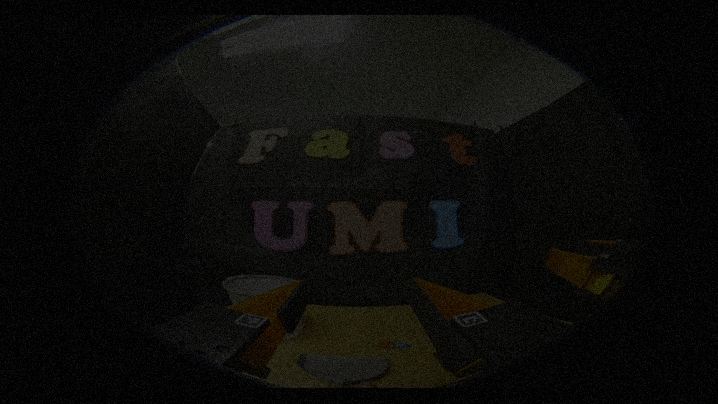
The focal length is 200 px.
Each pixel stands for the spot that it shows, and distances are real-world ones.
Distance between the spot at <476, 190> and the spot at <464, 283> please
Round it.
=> I get 16 inches.
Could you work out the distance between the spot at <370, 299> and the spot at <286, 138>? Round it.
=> Approximately 28 inches.
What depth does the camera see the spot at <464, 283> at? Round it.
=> Its depth is about 23 inches.
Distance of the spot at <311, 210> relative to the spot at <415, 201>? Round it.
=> ~14 inches
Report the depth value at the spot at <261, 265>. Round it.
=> Looks like 22 inches.
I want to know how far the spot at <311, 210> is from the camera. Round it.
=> Approximately 24 inches.
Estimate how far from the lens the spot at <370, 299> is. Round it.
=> 22 inches, roughly.
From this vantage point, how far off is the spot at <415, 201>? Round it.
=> I'd say 24 inches.
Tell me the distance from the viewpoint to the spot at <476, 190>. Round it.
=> 25 inches from the camera.
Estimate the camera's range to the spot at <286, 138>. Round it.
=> Around 26 inches.
